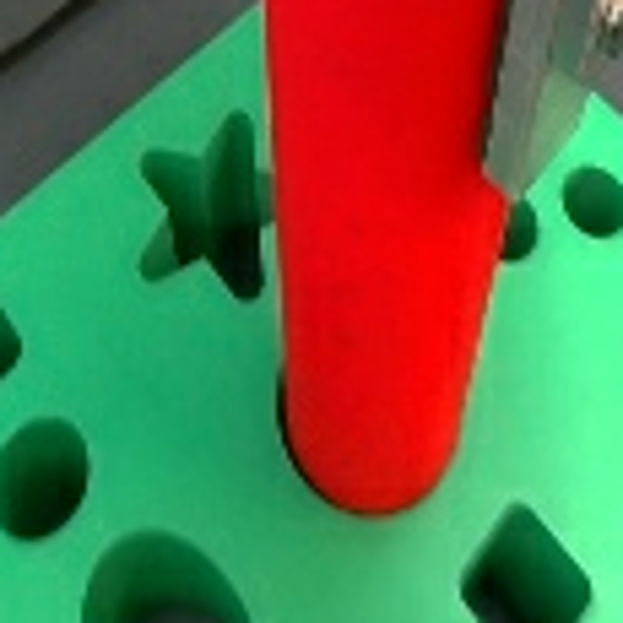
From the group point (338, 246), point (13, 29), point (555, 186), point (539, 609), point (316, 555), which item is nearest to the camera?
point (338, 246)

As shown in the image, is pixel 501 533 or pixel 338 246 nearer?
pixel 338 246

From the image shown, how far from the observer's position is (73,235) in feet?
0.861

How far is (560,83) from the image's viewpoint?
11.3 cm

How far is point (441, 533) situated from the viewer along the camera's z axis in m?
0.226

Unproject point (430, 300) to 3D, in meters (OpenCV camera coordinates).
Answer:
(0.022, -0.002, 0.157)

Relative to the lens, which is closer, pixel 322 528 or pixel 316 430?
pixel 316 430

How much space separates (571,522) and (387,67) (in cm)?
14.1

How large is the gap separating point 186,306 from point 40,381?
0.043 meters

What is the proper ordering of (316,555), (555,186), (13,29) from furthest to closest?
(13,29), (555,186), (316,555)

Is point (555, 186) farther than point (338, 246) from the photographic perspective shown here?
Yes

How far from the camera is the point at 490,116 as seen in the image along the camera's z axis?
0.419 ft

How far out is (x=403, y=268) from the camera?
0.148 m

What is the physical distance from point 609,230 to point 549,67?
0.612 feet

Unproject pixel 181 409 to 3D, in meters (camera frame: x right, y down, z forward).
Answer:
(-0.036, 0.020, 0.240)

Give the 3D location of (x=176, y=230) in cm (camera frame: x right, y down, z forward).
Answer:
(-4.7, -2.2, 29.9)

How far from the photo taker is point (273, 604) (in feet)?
0.721

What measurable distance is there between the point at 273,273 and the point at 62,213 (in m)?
0.068

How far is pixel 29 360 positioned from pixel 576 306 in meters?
0.160

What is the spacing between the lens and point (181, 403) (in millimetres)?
241

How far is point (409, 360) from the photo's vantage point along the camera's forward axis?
16.9 centimetres

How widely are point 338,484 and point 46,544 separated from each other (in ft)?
0.251

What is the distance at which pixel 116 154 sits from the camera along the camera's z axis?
27.5 cm
